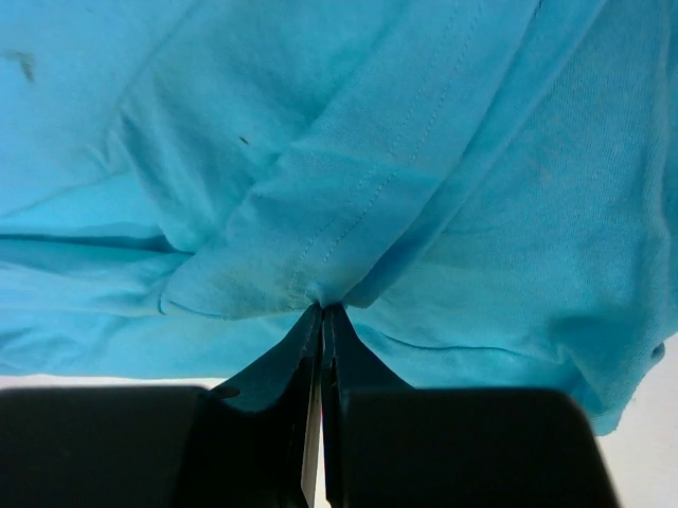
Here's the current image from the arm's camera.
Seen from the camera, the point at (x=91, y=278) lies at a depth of 189 millimetres.
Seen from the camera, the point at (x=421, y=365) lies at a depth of 197 millimetres.
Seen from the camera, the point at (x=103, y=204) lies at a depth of 182 millimetres.
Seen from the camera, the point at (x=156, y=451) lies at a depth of 30 millimetres.
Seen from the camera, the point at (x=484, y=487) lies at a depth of 28 millimetres.
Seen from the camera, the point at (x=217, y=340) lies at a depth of 218 millimetres.
